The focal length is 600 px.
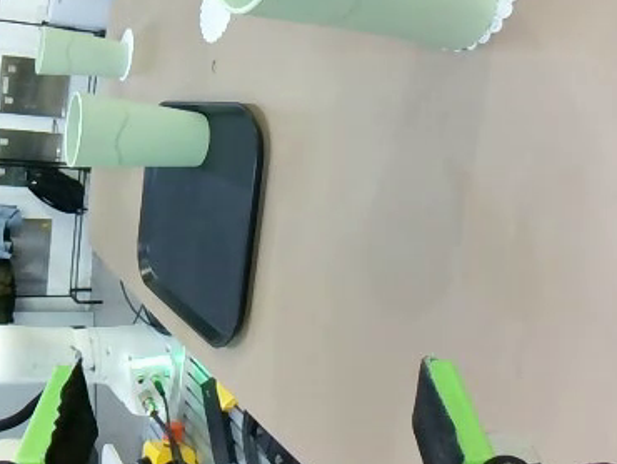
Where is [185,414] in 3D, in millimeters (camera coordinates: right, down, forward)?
(-226, 347, 1096)

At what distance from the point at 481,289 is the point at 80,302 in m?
4.477

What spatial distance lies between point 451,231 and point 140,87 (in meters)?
0.699

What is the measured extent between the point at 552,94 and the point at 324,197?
9.09 inches

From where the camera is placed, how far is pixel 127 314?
3.763m

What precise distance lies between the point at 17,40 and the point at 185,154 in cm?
382.3

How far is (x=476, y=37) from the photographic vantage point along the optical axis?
36.4cm

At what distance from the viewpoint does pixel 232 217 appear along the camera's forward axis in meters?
0.637

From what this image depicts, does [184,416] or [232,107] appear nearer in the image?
[232,107]

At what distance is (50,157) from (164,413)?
348.8cm

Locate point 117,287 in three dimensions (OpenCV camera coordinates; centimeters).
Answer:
(-129.4, 38.9, 398.0)

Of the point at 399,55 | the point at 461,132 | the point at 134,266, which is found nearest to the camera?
the point at 461,132

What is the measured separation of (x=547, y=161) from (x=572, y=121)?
0.028 metres

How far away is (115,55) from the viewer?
100.3 cm

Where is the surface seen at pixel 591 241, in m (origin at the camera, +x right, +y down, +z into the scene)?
(0.153, 0.006, 0.303)

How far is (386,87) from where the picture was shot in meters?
0.443

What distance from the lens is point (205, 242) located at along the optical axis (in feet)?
2.288

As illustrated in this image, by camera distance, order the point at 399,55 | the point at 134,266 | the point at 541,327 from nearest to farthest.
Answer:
the point at 541,327
the point at 399,55
the point at 134,266

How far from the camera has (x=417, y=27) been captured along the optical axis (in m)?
0.342

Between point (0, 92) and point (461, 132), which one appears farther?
point (0, 92)

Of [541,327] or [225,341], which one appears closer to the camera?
[541,327]

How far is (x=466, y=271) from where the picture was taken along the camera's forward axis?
0.377 m

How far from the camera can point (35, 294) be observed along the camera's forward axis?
4252 mm
